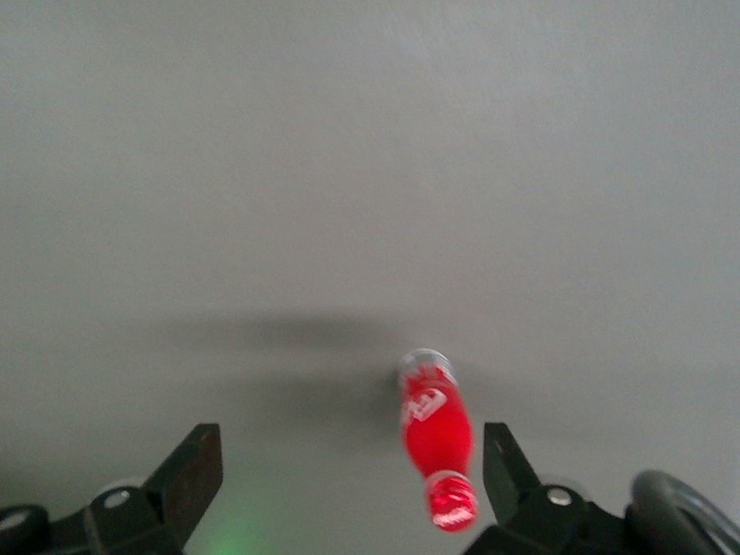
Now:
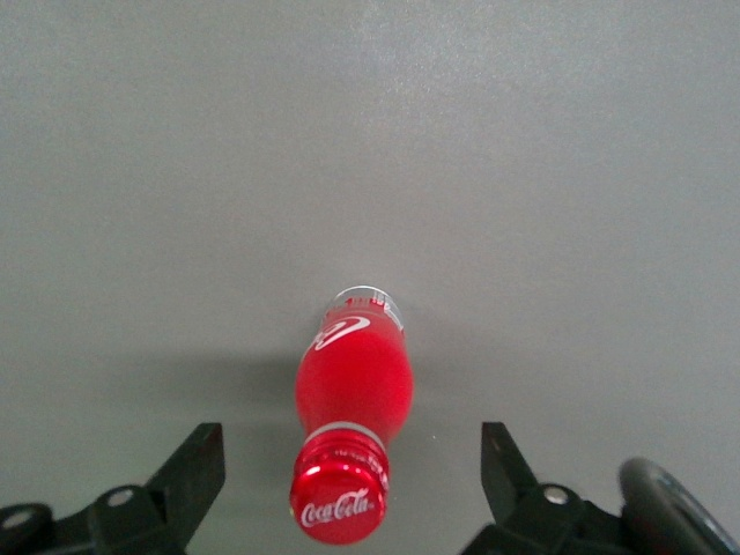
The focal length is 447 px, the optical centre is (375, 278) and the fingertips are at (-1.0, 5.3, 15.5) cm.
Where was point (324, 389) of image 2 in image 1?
[430, 449]
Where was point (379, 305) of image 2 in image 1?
[442, 372]
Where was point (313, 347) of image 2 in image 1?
[412, 415]
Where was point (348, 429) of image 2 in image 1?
[450, 475]
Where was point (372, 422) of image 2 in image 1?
[458, 466]
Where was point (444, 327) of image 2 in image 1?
[484, 375]
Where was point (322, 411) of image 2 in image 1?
[431, 463]
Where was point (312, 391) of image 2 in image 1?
[422, 450]
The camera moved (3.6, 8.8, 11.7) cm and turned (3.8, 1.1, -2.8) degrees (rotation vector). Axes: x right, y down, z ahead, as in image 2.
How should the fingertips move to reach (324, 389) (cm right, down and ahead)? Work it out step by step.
Same point in image 1: (430, 449)
Lens distortion: small
Without the rotation = (430, 449) rotated by (-3.8, -1.1, 2.8) degrees = (413, 486)
Parallax in y = 486 − 389 = 97 px
Pixels from centre = 486 − 278 = 208 px
Depth = (focal length × move down − pixels from centre × move ahead) / parallax = (447 × 8.8 − 208 × 11.7) / 97 = (3933.6 − 2433.6) / 97 = 1500 / 97 = 15.5 cm
Right of the camera = (x − centre x) × depth / focal length = (324 − 375) × 15.5 / 447 = -1.8 cm
Down from the camera = (y − centre y) × depth / focal length = (389 − 278) × 15.5 / 447 = 3.8 cm
From the fingertips = (right, down, depth) − fingertips = (-1.8, 3.8, 15.5) − (-1.0, 5.3, 15.5) = (-0.8, -1.5, 0.0) cm
Between the fingers? maybe
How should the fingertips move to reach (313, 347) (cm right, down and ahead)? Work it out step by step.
Same point in image 1: (412, 415)
Lens distortion: small
Without the rotation = (412, 415) rotated by (-3.8, -1.1, 2.8) degrees = (397, 449)
Parallax in y = 449 − 347 = 102 px
Pixels from centre = 449 − 278 = 171 px
Depth = (focal length × move down − pixels from centre × move ahead) / parallax = (447 × 8.8 − 171 × 11.7) / 102 = (3933.6 − 2000.7) / 102 = 1932.9 / 102 = 18.9 cm
Right of the camera = (x − centre x) × depth / focal length = (313 − 375) × 18.9 / 447 = -2.6 cm
Down from the camera = (y − centre y) × depth / focal length = (347 − 278) × 18.9 / 447 = 2.9 cm
From the fingertips = (right, down, depth) − fingertips = (-2.6, 2.9, 18.9) − (-1.0, 5.3, 15.5) = (-1.6, -2.4, 3.4) cm
Between the fingers? no
